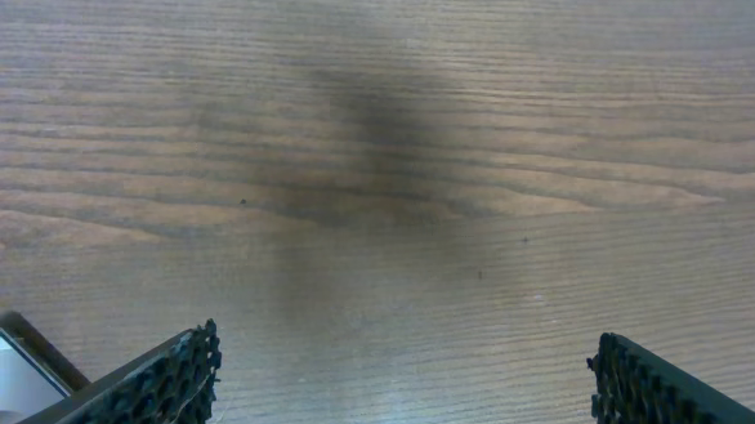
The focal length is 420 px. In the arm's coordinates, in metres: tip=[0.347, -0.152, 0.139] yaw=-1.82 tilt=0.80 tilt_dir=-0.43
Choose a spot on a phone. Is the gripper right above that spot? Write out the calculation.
Phone: at (41, 378)
Where the gripper would land: (364, 354)
Error right in the picture: about -0.151 m
Error up in the picture: about -0.013 m
Picture right, in the arm's axes = (cos(yaw), sin(yaw)) = (cos(-1.82), sin(-1.82)) = (-0.247, -0.969)
Picture up, in the arm's axes = (-sin(yaw), cos(yaw)) = (0.969, -0.247)
Move = error right * picture right + error up * picture up = -0.151 * (-0.247, -0.969) + (-0.013) * (0.969, -0.247) = (0.025, 0.150) m
Goal = tip + move = (0.347, -0.152) + (0.025, 0.150) = (0.372, -0.002) m
Distance to move = sqrt(0.025^2 + 0.150^2) = 0.152 m
Lined up (within 0.02 m)? 0.152 >= 0.02, so no
